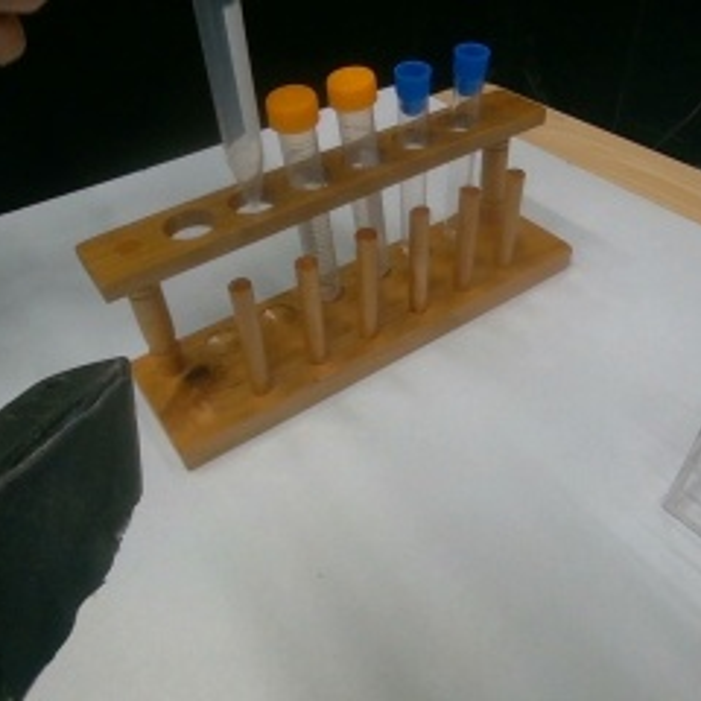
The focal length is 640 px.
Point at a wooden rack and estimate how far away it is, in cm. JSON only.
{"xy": [229, 378], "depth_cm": 29.7}
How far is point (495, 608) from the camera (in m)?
0.23
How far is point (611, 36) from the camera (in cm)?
138.5
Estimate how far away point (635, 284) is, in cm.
35.7
